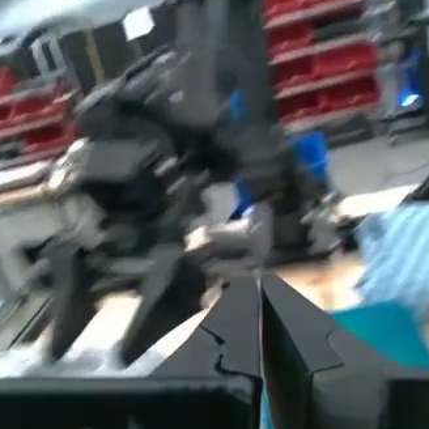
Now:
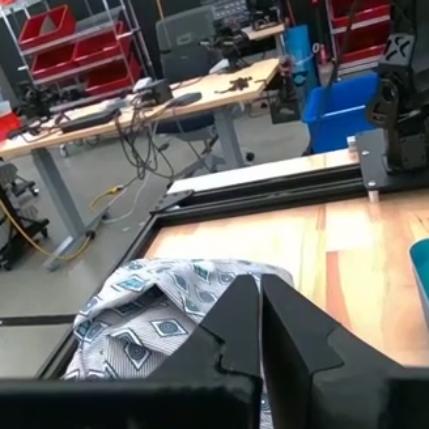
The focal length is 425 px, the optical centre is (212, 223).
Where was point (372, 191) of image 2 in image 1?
[257, 265]
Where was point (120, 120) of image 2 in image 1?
[49, 186]
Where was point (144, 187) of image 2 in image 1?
hidden
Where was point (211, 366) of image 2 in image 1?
on the gripper
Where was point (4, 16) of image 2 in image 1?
out of view
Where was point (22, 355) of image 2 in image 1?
out of view
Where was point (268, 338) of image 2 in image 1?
on the gripper
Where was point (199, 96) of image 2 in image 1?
hidden
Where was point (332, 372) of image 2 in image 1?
on the gripper
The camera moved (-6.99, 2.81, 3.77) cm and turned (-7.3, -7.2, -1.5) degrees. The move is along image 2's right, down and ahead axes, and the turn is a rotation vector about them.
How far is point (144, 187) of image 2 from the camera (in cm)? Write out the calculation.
In image 1: hidden, so can't triangulate
Depth ≈ 330.8 cm
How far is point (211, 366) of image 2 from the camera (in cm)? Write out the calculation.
In image 1: it moves with the camera, so can't triangulate
Depth ≈ 6.1 cm
